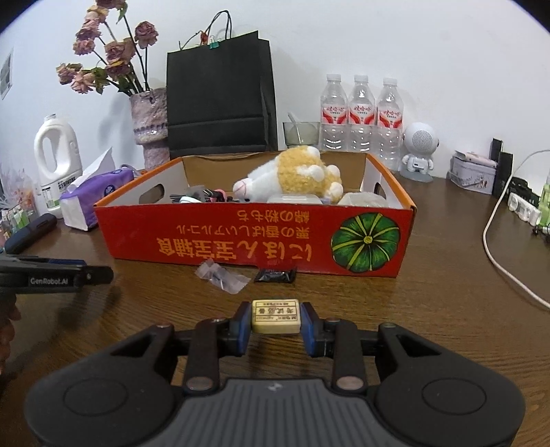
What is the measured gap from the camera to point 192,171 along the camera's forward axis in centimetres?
43.3

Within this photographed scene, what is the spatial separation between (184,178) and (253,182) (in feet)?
0.647

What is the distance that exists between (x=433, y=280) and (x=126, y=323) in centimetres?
28.8

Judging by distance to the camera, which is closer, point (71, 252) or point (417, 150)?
point (71, 252)

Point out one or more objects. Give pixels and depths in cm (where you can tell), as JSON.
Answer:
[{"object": "cream eraser", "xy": [275, 316], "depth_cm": 12.4}, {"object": "black sachet", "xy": [275, 275], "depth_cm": 22.5}, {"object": "white cable", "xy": [491, 258]}, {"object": "red cardboard box", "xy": [254, 237], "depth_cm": 22.0}, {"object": "plush toy", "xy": [296, 175], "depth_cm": 27.2}]

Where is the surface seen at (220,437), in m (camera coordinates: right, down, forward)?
(-0.011, 0.037, 0.038)

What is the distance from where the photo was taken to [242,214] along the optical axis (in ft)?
0.683

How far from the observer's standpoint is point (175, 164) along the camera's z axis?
0.404 meters

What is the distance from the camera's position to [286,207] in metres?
0.199

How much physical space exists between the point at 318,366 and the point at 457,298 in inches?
5.86

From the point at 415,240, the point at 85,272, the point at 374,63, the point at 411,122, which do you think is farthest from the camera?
the point at 411,122

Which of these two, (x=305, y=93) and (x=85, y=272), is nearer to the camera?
(x=85, y=272)

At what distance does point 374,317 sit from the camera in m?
0.185

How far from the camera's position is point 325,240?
210mm

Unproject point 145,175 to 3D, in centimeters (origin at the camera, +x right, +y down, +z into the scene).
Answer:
(-19.1, -10.5, 32.8)

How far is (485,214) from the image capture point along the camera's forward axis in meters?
0.348

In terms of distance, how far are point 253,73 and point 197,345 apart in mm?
539

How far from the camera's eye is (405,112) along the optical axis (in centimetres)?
48.7
